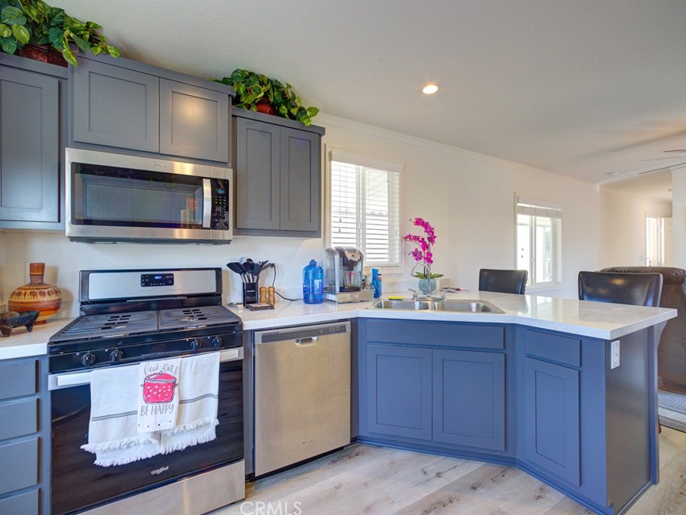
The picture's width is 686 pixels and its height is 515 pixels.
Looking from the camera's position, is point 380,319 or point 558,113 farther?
point 558,113

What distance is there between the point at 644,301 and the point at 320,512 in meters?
2.39

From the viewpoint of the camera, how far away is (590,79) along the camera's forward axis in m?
2.29

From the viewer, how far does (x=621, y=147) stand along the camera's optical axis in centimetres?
378

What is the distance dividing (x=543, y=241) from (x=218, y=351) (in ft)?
16.3

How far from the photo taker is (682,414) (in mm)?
2574

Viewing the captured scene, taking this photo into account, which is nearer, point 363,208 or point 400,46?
point 400,46

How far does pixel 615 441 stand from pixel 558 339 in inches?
20.1

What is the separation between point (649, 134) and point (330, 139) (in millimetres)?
3336

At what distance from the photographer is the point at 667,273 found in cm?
285

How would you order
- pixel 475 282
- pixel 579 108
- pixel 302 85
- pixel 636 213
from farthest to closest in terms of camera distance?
pixel 636 213
pixel 475 282
pixel 579 108
pixel 302 85

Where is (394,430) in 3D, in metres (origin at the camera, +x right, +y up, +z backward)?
(0.33, -1.12, -2.06)

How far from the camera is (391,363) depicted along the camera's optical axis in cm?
205

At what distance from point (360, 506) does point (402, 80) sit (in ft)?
8.60

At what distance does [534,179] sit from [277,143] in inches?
159

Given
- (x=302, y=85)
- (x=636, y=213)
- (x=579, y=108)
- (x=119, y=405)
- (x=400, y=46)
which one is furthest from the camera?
(x=636, y=213)

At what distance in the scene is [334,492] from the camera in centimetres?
173

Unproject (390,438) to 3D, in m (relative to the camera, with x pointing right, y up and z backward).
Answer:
(0.31, -1.19, -2.10)

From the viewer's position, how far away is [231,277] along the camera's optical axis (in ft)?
7.65

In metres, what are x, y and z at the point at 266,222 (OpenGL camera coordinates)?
(-0.54, 0.24, -2.20)

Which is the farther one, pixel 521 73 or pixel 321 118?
pixel 321 118

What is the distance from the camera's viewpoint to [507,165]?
428 cm

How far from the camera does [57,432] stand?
1281 mm
